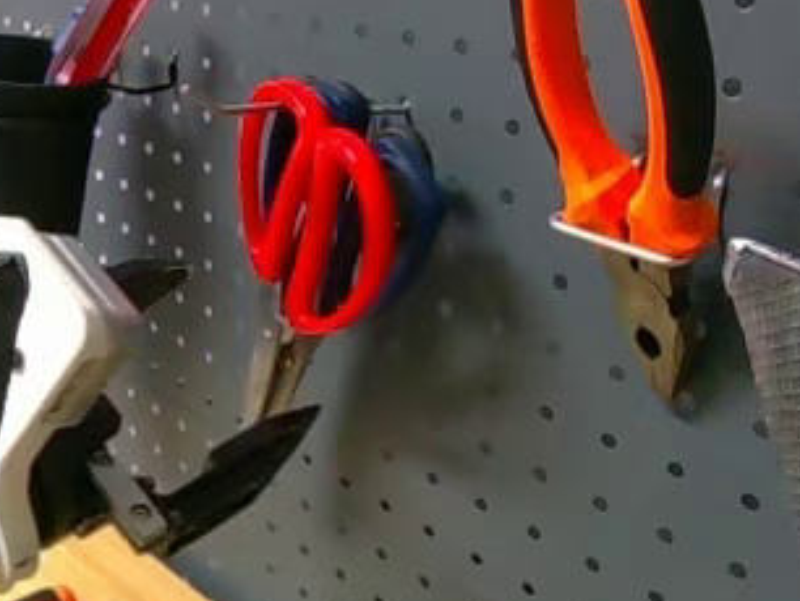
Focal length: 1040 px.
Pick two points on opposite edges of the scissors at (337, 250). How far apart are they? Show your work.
Actual span ~ 6.7 cm
Endpoints: (248, 252), (428, 248)
Span in pixels = sqrt((428 - 248)**2 + (252 - 248)**2) = 180 px
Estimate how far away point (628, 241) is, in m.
0.267
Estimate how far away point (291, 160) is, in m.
0.348
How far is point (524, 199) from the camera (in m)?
0.338
